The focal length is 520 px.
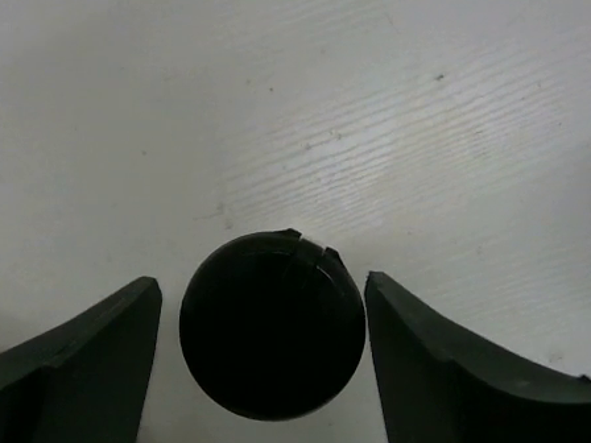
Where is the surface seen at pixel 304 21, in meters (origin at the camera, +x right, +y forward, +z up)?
(0.004, 0.219, 0.085)

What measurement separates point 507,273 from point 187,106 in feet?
0.491

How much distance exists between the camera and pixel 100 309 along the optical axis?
114mm

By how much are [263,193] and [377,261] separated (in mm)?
55

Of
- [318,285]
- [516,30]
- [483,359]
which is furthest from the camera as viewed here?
[516,30]

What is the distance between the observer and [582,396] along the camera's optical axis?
0.202ft

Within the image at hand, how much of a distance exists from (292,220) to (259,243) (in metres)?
0.105

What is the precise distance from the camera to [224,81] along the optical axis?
22.0cm

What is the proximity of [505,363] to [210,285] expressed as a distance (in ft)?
0.195

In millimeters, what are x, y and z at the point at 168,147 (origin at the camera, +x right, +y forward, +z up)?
(-55, 221, 32)

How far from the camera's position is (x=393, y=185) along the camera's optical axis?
0.216 metres

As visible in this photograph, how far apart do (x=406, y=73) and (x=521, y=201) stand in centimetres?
7.0

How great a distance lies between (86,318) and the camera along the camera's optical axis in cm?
10.7

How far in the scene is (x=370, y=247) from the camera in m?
0.215

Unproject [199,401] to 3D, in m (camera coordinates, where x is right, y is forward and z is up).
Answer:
(-0.040, 0.218, -0.076)

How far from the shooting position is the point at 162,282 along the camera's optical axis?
0.721 feet

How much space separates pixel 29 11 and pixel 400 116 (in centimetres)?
17.0

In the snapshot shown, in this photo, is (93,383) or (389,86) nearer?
(93,383)

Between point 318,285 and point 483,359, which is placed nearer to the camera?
point 483,359

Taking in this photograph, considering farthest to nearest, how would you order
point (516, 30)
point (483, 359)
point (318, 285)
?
point (516, 30) > point (318, 285) > point (483, 359)

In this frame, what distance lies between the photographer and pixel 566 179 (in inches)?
8.35

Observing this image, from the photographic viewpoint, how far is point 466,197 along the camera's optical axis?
0.702 ft

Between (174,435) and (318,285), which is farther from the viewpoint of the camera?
(174,435)
